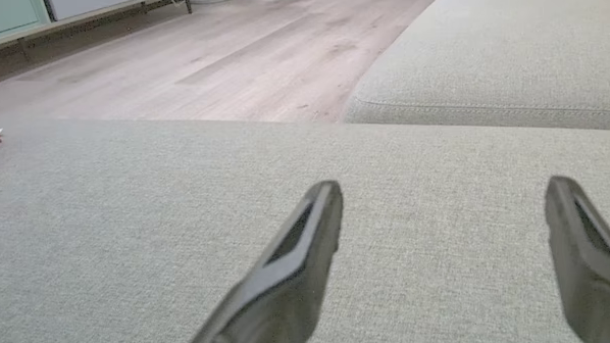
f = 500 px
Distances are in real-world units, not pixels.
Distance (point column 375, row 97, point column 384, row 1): 250.7cm
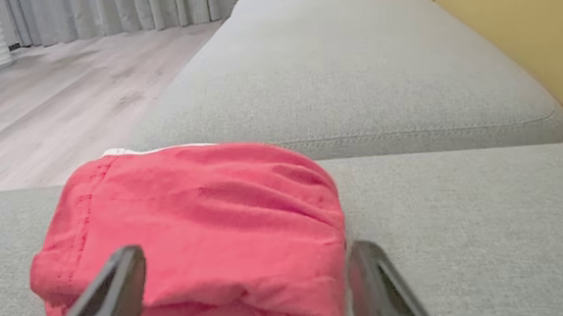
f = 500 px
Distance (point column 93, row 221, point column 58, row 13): 391.3cm
